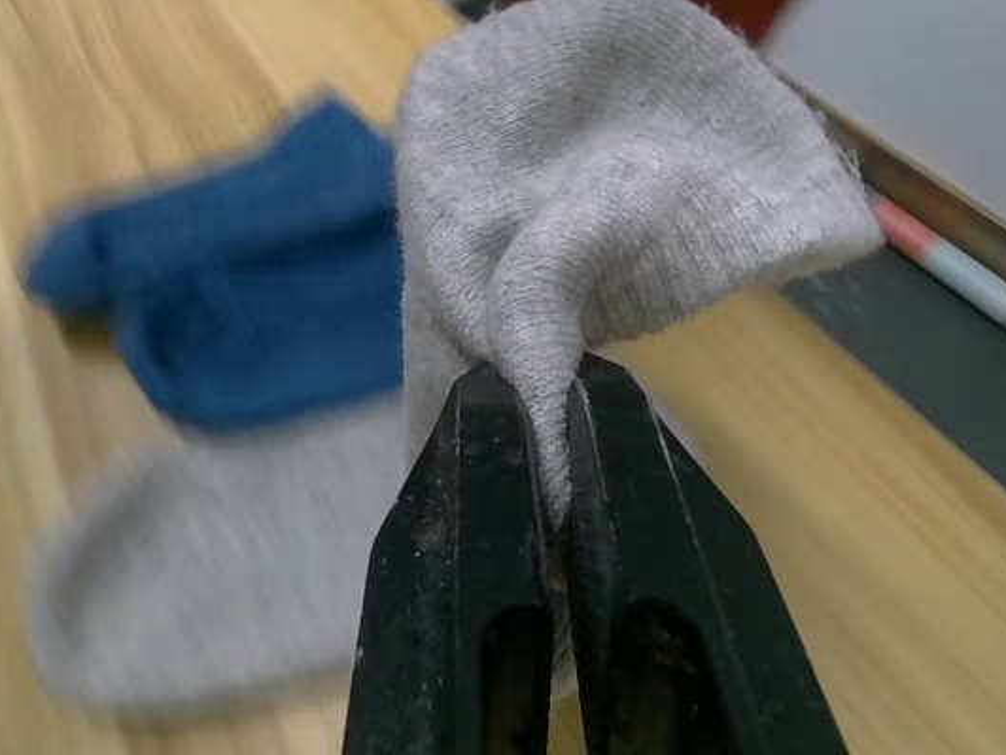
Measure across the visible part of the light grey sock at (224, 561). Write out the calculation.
Real span ≈ 7.7 cm
Edges: (197, 444), (256, 693)
Span in the image = √((256 - 197)² + (693 - 444)²) = 256 px
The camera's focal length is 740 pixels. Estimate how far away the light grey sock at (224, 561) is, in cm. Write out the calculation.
Depth = focal length · real span / span in the image = 740 · 7.7 / 256 = 22.3 cm
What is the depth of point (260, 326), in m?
0.262
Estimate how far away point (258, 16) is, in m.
0.418
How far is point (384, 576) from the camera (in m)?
0.063
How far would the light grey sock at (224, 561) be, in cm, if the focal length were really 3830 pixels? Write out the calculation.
Depth = focal length · real span / span in the image = 3830 · 7.7 / 256 = 115.2 cm
